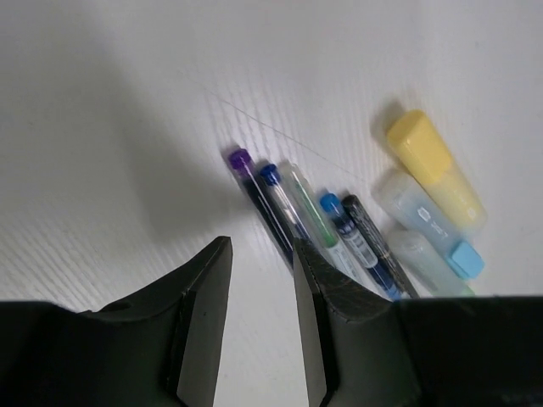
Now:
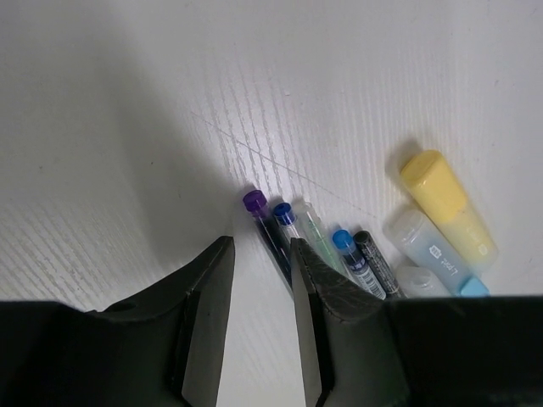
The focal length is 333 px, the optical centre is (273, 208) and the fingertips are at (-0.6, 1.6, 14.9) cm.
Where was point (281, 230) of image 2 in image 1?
[269, 191]
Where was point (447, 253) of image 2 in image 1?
[436, 215]
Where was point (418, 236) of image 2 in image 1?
[405, 197]
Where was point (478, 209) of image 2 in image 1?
[463, 170]
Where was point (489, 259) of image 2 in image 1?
[479, 223]
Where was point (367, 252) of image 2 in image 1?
[356, 215]
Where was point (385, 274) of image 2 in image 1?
[375, 237]
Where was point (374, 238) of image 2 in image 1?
[362, 202]
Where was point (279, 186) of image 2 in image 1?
[266, 146]
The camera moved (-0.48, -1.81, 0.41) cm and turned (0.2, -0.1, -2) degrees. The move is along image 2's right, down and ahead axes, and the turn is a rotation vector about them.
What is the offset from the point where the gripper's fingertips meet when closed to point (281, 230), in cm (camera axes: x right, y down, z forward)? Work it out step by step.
Same point in image 1: (269, 191)
Lens distortion: small
Corrected for the turn = (269, 191) rotated by (-0.2, 0.1, 2) degrees = (270, 192)
Disparity in y = 192 - 230 = -38 px
Pixels from centre = 192 - 208 = -16 px
Depth = (focal length * move down - pixels from centre * move ahead) / disparity = (333 * (-1.81) - (-16) * 0.41) / (-38) = (-602.73 - (-6.56)) / (-38) = -596.17 / (-38) = 15.7 cm
Right of the camera = (x - centre x) * depth / focal length = (281 - 273) * 15.7 / 333 = 0.4 cm
Down from the camera = (y - centre y) * depth / focal length = (230 - 208) * 15.7 / 333 = 1.0 cm
From the fingertips = (right, down, depth) - fingertips = (0.4, 1.0, 15.7) - (-0.6, 1.6, 14.9) = (1.0, -0.6, 0.8) cm
Between the fingers? maybe
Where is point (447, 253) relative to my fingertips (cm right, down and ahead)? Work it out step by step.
Same point in image 1: (436, 215)
Lens distortion: small
Corrected for the turn = (436, 215) rotated by (-0.2, 0.1, 2) degrees = (436, 222)
Disparity in y = 222 - 253 = -31 px
Pixels from centre = 222 - 208 = 14 px
Depth = (focal length * move down - pixels from centre * move ahead) / disparity = (333 * (-1.81) - 14 * 0.41) / (-31) = (-602.73 - 5.74) / (-31) = -608.47 / (-31) = 19.6 cm
Right of the camera = (x - centre x) * depth / focal length = (447 - 273) * 19.6 / 333 = 10.2 cm
Down from the camera = (y - centre y) * depth / focal length = (253 - 208) * 19.6 / 333 = 2.6 cm
From the fingertips = (right, down, depth) - fingertips = (10.2, 2.6, 19.6) - (-0.6, 1.6, 14.9) = (10.8, 1.0, 4.7) cm
Between the fingers? no
